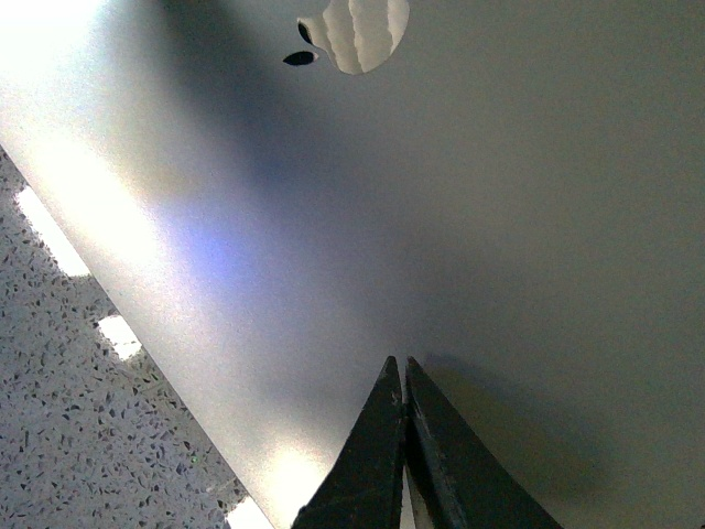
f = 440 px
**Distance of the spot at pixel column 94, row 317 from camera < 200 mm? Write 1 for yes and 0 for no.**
1

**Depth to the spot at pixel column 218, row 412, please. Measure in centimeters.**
11.8 cm from the camera.

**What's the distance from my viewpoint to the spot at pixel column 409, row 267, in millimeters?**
Around 111 mm.

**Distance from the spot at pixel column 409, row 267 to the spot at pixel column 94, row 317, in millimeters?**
~98 mm

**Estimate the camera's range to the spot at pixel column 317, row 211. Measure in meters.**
Somewhere near 0.118 m.

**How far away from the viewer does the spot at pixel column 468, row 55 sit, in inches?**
Roughly 4.8 in.

